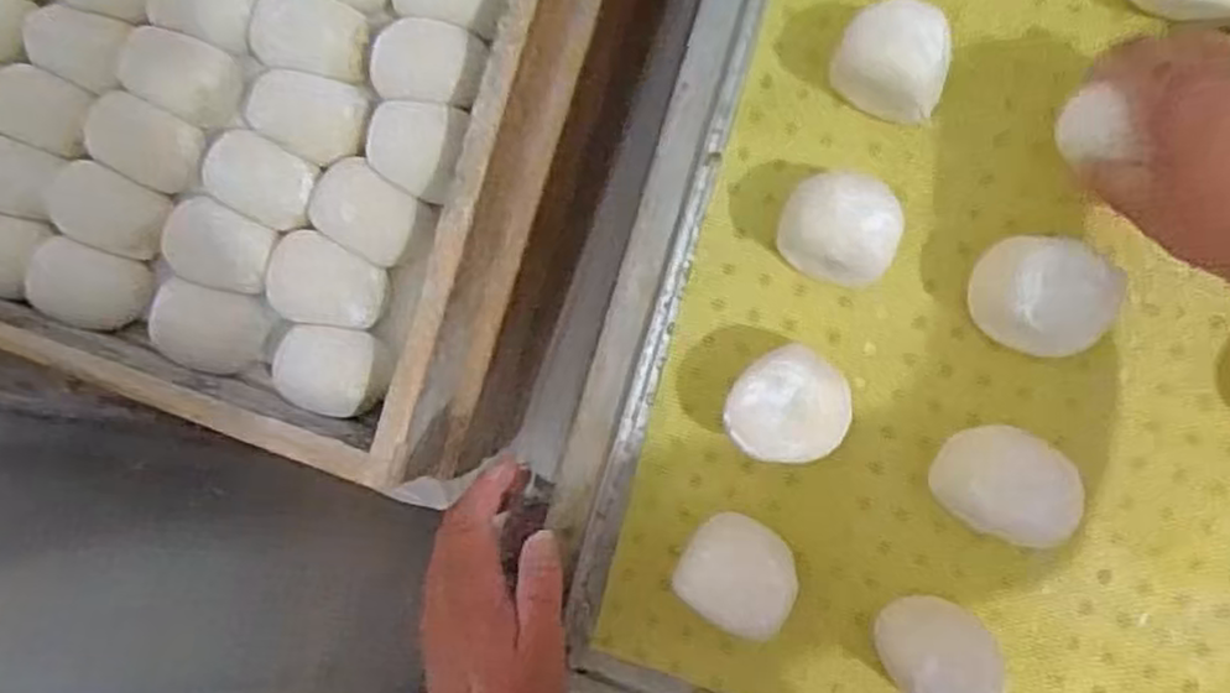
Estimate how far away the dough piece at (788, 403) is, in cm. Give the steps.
Edges: (723, 405), (852, 405)
Real size ≈ 6.6 cm
Apparent size = 852 - 723 = 129 px
Focal length ≈ 880 px
Depth = focal length * real size / apparent size = 880 * 6.6 / 129 = 45.0 cm
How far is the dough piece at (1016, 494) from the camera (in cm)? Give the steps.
Edges: (928, 486), (1084, 486)
Real size ≈ 7.7 cm
Apparent size = 1084 - 928 = 156 px
Depth = focal length * real size / apparent size = 880 * 7.7 / 156 = 43.4 cm
